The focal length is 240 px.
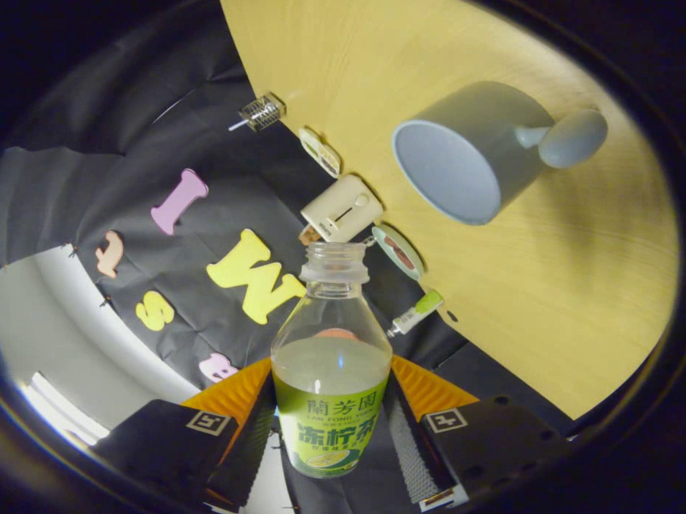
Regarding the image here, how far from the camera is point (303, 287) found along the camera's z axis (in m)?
0.880

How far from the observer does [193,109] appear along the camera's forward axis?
61.3cm

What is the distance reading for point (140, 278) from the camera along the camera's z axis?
2.672 ft

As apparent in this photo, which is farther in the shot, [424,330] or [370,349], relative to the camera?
[424,330]

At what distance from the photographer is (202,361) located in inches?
36.57

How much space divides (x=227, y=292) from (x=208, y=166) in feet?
1.912

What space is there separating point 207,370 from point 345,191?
1.185 metres

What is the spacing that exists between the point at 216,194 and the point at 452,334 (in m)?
1.192

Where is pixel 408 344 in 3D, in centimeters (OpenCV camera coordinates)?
(29.0, 43.8, 94.2)

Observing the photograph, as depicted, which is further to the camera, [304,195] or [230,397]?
[304,195]

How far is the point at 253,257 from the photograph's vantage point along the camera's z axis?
0.837 meters

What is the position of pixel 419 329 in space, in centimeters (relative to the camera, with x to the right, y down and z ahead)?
(33.0, 35.3, 93.2)

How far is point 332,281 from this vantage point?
0.360 feet

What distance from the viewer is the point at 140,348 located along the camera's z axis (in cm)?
96.1

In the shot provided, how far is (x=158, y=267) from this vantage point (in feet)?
2.653

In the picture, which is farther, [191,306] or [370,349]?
[191,306]

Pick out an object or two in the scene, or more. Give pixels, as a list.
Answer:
- wooden table (559,303)
- clear plastic bottle (331,361)
- grey cup (472,159)
- small green-and-white tube (417,312)

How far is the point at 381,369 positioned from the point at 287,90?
0.626m
